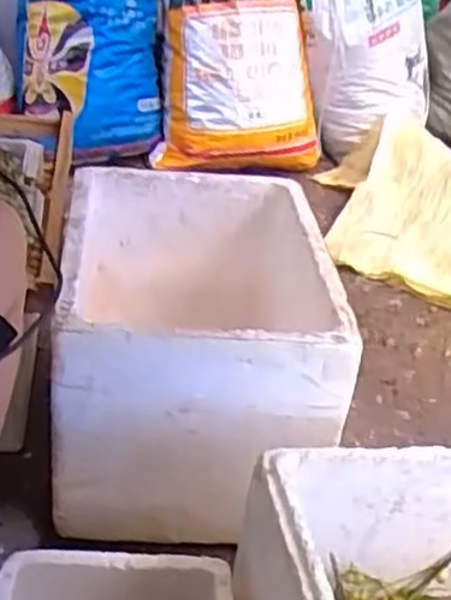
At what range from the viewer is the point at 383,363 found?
150.8cm

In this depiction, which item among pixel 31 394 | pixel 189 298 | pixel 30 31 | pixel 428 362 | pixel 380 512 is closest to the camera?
pixel 380 512

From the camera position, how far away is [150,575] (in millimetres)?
879

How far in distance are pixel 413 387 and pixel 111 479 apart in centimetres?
65.0

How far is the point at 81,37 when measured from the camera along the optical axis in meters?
1.883

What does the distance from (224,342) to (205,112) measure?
3.880 ft

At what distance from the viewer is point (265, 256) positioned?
1332mm

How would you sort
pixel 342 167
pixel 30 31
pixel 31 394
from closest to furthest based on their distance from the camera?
1. pixel 31 394
2. pixel 30 31
3. pixel 342 167

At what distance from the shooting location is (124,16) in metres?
1.930

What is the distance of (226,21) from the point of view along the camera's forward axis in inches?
77.18

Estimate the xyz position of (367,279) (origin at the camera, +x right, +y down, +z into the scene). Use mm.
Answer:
(299, -42, 1766)

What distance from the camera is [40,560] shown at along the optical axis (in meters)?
0.854

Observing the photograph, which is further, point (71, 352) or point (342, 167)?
point (342, 167)

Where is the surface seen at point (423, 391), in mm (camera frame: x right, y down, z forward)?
(347, 161, 1454)

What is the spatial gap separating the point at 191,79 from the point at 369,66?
0.450 m

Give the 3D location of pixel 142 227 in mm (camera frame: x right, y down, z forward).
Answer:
(-134, -116, 1338)

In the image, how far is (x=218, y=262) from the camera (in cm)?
134.6

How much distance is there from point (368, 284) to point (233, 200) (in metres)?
0.531

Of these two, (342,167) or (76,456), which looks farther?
(342,167)

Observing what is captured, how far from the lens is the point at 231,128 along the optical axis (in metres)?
2.011

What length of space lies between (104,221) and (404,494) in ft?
2.225

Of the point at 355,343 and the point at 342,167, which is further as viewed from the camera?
the point at 342,167

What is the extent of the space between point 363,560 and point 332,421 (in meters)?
0.169
